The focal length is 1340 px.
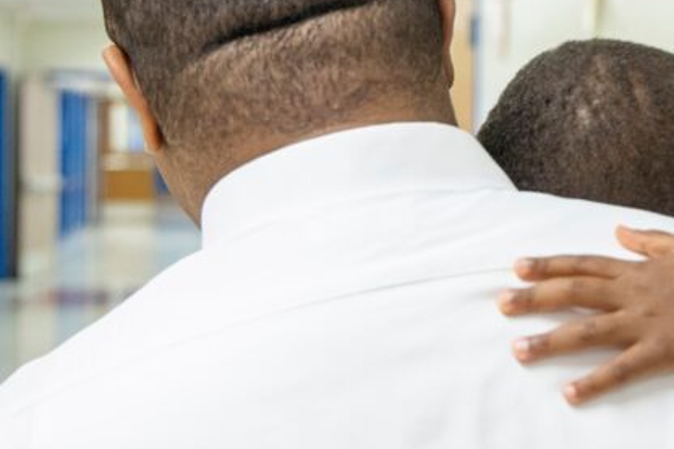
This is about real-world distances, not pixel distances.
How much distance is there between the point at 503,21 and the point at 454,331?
5069mm

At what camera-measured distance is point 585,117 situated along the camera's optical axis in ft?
3.37

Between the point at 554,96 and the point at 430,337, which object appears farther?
the point at 554,96

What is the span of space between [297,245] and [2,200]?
13208mm

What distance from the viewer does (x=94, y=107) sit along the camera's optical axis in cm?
2340

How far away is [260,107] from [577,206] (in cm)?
23

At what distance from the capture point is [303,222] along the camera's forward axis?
0.91m

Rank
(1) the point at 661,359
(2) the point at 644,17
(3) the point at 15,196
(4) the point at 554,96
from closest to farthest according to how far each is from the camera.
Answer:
1. (1) the point at 661,359
2. (4) the point at 554,96
3. (2) the point at 644,17
4. (3) the point at 15,196

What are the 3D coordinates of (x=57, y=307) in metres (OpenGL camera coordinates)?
(-2.30, -0.68, -11.27)

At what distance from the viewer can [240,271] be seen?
90 cm

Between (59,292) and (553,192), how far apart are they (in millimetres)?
11618

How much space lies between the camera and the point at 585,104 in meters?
1.03

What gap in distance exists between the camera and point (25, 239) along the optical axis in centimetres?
1494

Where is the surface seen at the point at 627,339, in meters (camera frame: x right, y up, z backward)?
(0.19, -0.07, -0.84)

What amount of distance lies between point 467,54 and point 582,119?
5673 mm

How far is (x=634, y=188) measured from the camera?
40.8 inches

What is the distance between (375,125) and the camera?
3.01 feet

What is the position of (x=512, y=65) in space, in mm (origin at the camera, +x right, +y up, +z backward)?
(735, 665, -5558)

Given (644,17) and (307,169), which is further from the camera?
(644,17)

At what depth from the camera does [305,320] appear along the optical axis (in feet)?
2.83

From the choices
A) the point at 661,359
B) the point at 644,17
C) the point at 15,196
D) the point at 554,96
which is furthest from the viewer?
the point at 15,196

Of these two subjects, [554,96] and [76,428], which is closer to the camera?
[76,428]

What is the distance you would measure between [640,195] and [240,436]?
1.28 ft
